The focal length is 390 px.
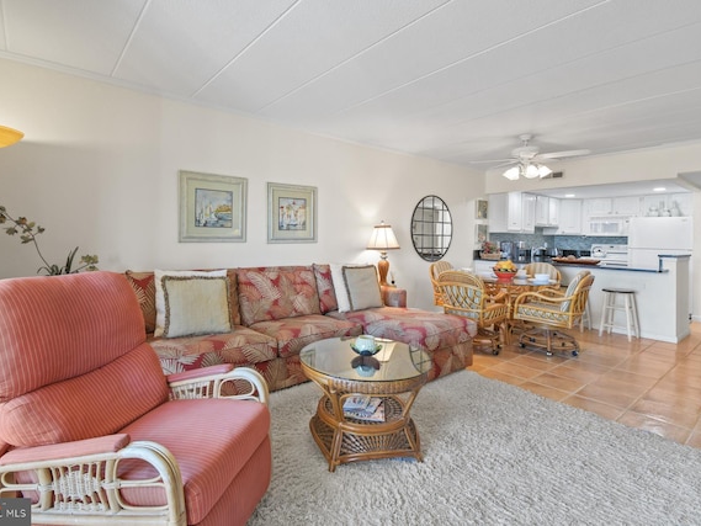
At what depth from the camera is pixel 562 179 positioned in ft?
18.6

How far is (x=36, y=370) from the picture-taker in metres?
1.32

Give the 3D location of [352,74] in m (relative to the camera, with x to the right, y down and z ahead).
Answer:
(0.02, -1.38, 2.86)

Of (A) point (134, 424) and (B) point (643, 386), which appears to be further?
(B) point (643, 386)

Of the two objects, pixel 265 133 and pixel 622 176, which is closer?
pixel 265 133

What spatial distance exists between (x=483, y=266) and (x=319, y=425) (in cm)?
480

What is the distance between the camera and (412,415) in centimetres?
265

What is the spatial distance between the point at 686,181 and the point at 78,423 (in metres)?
6.97

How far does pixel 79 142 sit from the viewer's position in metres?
2.90

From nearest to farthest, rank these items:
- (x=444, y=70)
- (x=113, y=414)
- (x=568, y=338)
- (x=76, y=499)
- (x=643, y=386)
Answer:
(x=76, y=499), (x=113, y=414), (x=444, y=70), (x=643, y=386), (x=568, y=338)

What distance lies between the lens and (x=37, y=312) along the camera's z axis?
1.37 m

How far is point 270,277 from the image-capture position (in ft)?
11.9

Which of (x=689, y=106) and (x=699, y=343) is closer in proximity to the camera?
(x=689, y=106)

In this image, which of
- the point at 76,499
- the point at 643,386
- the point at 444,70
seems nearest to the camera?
the point at 76,499

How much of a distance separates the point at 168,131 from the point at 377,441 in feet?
9.74

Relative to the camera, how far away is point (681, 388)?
3.28 m

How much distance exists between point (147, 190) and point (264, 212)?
1102 mm

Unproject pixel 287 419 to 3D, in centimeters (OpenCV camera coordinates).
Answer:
(-42, 103, 255)

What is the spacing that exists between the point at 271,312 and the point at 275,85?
189cm

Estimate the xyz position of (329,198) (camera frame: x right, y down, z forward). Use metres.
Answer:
(-0.25, -0.74, 4.49)

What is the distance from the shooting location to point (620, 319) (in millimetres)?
5245

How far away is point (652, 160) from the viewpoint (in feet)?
16.2

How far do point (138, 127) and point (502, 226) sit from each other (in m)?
5.65
